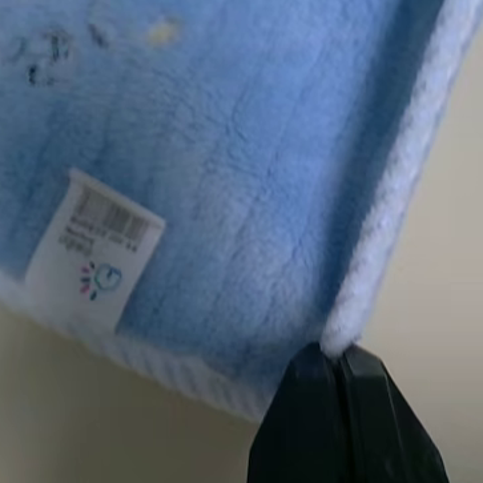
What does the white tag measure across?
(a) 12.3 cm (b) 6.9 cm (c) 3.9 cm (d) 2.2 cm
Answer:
d
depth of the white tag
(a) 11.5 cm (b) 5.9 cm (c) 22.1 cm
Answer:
a
